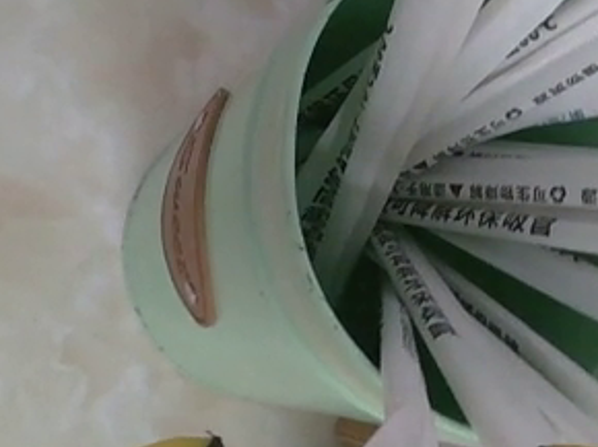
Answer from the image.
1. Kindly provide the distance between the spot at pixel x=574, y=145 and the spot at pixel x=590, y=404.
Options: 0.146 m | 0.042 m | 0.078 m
0.078 m
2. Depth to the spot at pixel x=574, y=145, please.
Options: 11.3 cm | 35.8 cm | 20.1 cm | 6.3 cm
20.1 cm
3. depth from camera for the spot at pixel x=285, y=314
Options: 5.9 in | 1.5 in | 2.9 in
5.9 in
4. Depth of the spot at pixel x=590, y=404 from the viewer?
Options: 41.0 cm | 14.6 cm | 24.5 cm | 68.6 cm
14.6 cm
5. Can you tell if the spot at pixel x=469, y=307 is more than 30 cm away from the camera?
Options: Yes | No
No
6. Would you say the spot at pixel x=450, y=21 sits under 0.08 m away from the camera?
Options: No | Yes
No
